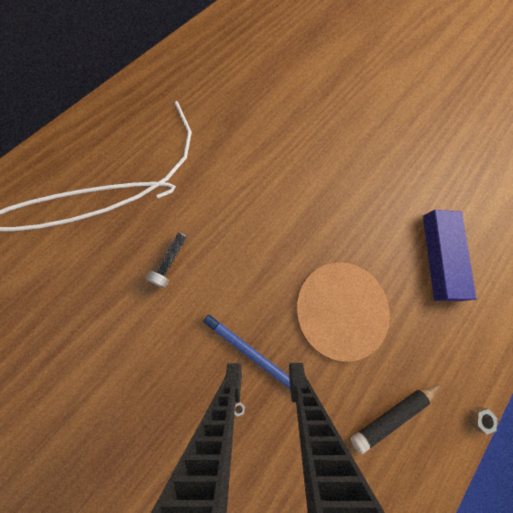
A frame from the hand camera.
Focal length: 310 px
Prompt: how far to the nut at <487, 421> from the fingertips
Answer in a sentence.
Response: Distance from the claw tips to the nut at <487, 421> is estimated at 27.4 cm.

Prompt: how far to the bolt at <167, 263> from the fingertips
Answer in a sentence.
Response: Distance from the claw tips to the bolt at <167, 263> is estimated at 15.1 cm.

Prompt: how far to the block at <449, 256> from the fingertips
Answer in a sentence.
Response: Distance from the claw tips to the block at <449, 256> is estimated at 25.2 cm.

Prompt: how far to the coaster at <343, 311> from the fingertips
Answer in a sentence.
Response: Distance from the claw tips to the coaster at <343, 311> is estimated at 16.1 cm.

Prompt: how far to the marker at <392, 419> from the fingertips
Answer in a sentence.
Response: Distance from the claw tips to the marker at <392, 419> is estimated at 18.3 cm.

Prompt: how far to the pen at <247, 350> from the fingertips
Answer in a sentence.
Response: Distance from the claw tips to the pen at <247, 350> is estimated at 11.7 cm.

